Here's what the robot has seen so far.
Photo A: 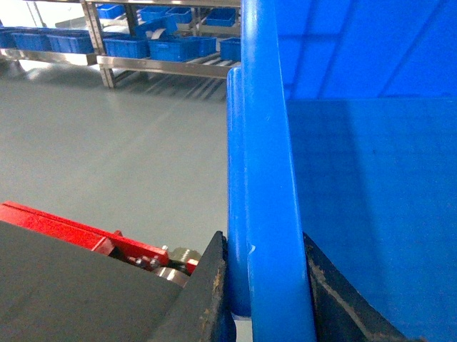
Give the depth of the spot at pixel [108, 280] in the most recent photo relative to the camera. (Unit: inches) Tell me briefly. The depth is 13.9 inches.
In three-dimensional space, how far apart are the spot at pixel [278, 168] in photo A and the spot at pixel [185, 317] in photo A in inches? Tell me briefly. It's about 1.9 inches.
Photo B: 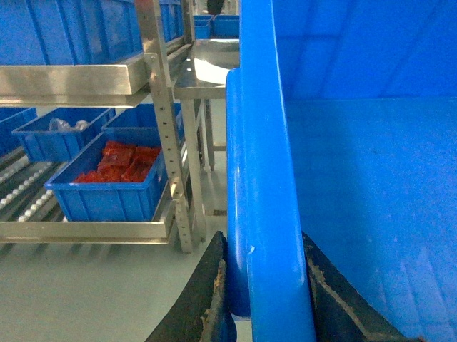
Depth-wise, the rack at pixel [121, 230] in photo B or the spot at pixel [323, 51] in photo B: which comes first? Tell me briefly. Going with the spot at pixel [323, 51] in photo B.
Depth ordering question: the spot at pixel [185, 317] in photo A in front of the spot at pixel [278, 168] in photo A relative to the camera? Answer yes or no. Yes.
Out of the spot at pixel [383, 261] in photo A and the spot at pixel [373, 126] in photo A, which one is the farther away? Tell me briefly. The spot at pixel [373, 126] in photo A lies farther out.
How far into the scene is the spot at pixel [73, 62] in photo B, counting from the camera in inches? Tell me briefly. Roughly 25.3 inches from the viewpoint.
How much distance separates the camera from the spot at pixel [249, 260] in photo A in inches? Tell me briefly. Roughly 3.0 inches from the viewpoint.
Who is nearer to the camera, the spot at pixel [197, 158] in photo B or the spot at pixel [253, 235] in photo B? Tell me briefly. The spot at pixel [253, 235] in photo B, I think.
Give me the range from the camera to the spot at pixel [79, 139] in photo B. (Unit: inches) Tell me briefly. It's about 54.2 inches away.
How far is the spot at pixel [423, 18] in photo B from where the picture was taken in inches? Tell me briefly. The spot at pixel [423, 18] in photo B sits about 8.7 inches away.
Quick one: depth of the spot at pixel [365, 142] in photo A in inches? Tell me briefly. Roughly 11.0 inches.
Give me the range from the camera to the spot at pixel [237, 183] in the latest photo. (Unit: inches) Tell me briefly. Looks like 3.5 inches.
